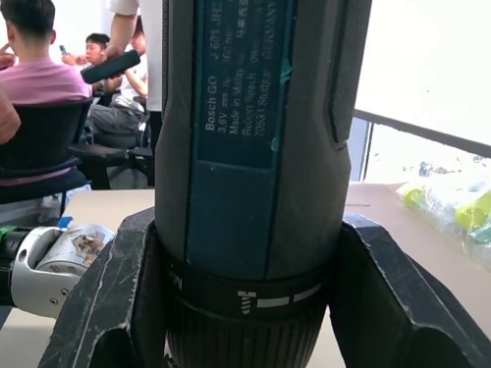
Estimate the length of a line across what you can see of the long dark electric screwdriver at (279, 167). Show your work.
Actual span ≈ 3.5 cm
Endpoints: (156, 164), (348, 170)
Span in the image = sqrt((348 - 156)^2 + (170 - 164)^2) = 192 px
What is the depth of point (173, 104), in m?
0.065
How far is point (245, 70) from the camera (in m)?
0.060
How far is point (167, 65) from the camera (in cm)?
6.5
